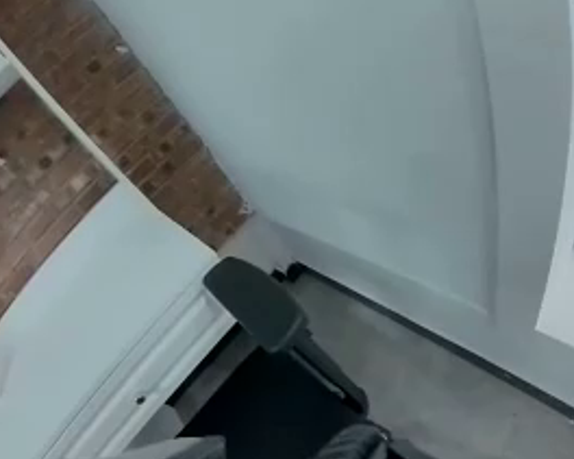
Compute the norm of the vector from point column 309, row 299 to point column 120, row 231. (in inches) 32.2
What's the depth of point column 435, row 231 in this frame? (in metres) 0.590
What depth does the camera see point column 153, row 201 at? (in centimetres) 114.7
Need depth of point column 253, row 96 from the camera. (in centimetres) 71.4
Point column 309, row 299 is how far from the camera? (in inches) 54.0
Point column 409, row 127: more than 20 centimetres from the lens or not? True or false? True
